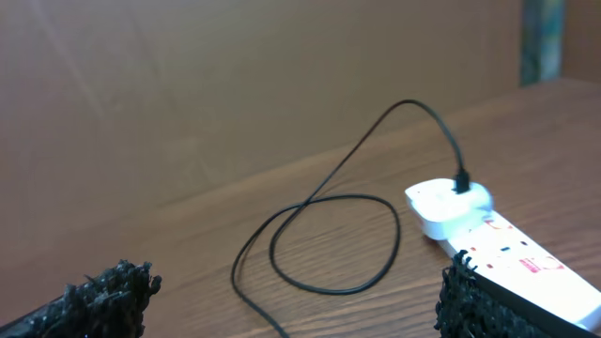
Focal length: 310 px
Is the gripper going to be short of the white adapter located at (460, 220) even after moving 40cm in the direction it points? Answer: no
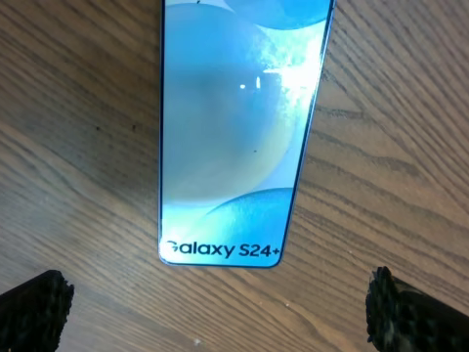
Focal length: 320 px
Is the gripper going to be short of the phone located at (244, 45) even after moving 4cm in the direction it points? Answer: yes
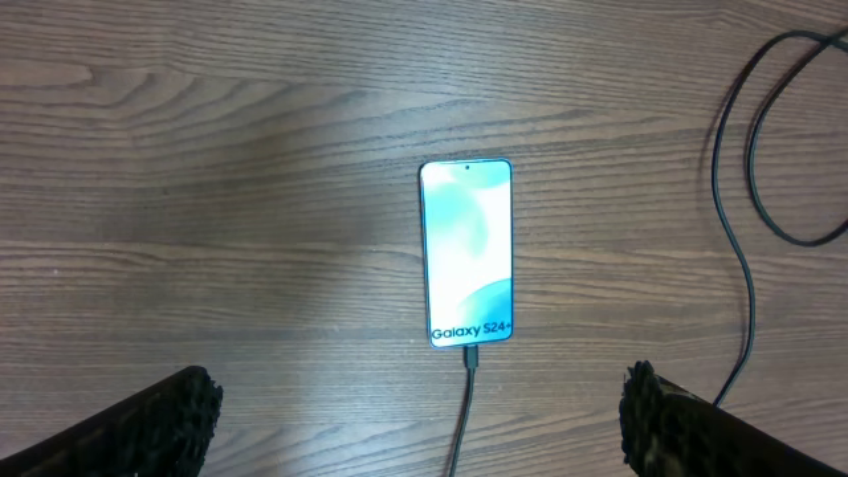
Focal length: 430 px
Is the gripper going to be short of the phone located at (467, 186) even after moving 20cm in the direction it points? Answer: yes
